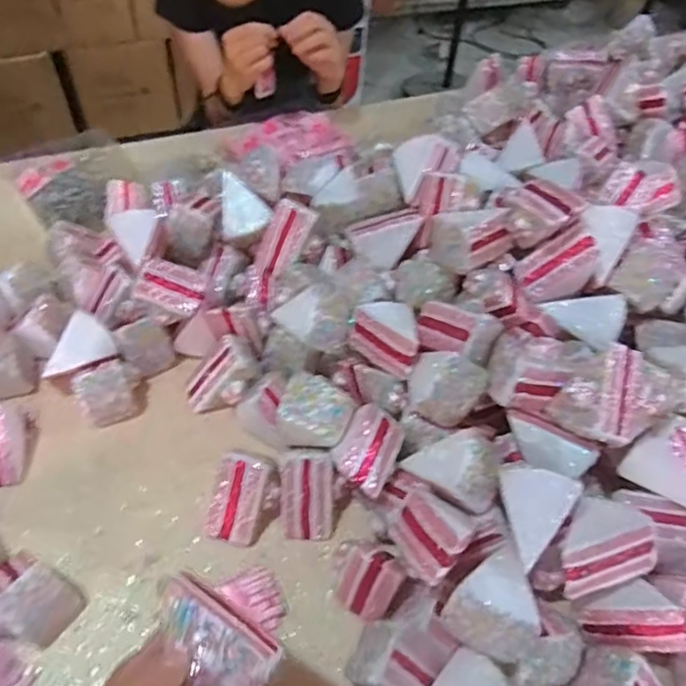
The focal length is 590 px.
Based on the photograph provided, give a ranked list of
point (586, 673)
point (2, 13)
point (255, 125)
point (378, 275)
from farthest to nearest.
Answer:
point (2, 13)
point (255, 125)
point (378, 275)
point (586, 673)

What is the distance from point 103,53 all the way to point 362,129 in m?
1.415

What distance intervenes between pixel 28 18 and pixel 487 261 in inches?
79.15

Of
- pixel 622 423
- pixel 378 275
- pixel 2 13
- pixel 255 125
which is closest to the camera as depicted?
pixel 622 423

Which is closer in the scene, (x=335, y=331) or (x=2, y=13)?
(x=335, y=331)

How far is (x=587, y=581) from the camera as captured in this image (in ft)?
1.630

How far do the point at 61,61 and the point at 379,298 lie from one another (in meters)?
1.953

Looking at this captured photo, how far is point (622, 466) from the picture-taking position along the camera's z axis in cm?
59.0

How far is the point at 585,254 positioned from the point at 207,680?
0.565 m

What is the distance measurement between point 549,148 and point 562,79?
0.259 metres

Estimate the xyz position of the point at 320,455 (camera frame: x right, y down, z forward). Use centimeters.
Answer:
(-2.3, 11.2, 58.4)

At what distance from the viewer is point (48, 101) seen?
2.081m

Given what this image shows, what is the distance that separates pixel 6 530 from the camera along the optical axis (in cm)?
57.3

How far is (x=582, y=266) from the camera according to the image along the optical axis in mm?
673

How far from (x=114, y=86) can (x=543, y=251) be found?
2017 millimetres

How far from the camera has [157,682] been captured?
1.057 ft

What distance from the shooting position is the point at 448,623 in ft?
1.566

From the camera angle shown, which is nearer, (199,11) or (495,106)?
(495,106)

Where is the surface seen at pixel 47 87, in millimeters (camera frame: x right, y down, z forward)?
(-1019, -874, 2068)

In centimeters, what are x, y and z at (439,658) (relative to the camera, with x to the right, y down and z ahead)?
(8.2, 26.8, 49.1)

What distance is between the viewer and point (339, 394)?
0.581 metres

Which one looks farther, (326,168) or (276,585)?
(326,168)

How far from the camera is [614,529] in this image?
50.1 cm
